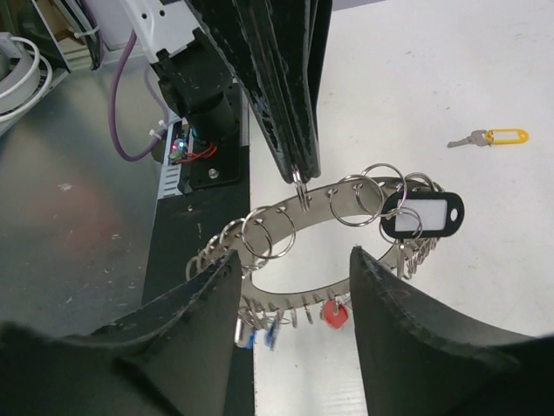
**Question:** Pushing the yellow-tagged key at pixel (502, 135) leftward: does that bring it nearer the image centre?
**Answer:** Yes.

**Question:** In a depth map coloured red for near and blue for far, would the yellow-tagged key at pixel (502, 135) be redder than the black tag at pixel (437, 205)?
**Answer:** No.

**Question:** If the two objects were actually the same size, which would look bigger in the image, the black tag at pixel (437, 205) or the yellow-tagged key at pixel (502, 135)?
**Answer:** The black tag.

